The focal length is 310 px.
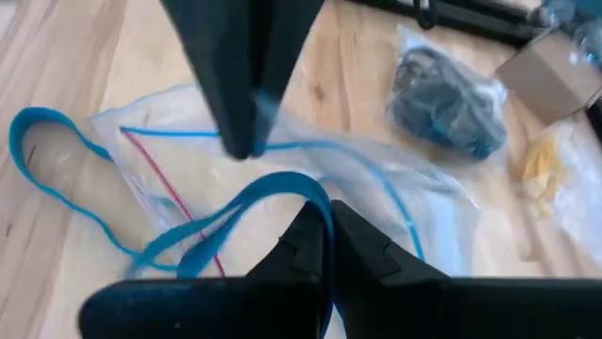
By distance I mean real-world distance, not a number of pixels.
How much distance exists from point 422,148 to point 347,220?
0.886 feet

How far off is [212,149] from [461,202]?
25.3 centimetres

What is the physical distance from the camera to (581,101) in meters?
0.379

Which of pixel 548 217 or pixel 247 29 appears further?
pixel 548 217

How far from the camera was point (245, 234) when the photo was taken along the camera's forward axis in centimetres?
23.3

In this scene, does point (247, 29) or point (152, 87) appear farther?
point (152, 87)

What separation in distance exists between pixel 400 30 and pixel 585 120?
0.325 metres

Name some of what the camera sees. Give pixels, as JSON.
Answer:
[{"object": "teal rubber band", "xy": [235, 212]}]

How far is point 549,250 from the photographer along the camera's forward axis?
12.90 inches

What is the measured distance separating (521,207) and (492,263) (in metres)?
0.089

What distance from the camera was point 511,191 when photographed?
0.344 m

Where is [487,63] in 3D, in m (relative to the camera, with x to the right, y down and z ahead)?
(0.269, -0.154, 0.433)

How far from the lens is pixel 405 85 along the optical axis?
0.312 metres

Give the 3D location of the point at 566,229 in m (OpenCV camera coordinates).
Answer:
(0.309, 0.068, 0.349)

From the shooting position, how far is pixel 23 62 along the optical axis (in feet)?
0.762

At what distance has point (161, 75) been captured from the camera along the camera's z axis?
265mm

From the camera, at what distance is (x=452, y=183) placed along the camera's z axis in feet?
1.054

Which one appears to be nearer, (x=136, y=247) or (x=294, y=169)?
(x=136, y=247)
